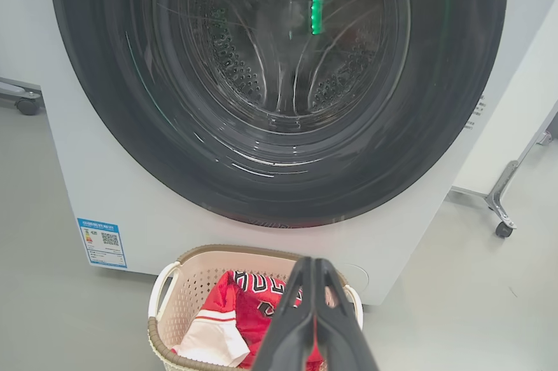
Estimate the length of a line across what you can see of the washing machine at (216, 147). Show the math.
Physical span: about 56.5 cm
Endpoints: (56, 147), (471, 147)
Apparent span = 471 - 56 = 415 px
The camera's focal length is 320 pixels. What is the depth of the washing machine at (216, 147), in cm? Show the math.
Distance = focal length * physical span / apparent span = 320 * 56.5 / 415 = 43.6 cm
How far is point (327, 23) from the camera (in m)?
0.37
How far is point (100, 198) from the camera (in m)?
0.47
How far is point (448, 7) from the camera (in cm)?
31.0
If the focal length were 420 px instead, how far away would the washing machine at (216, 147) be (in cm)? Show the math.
Distance = focal length * physical span / apparent span = 420 * 56.5 / 415 = 57.2 cm
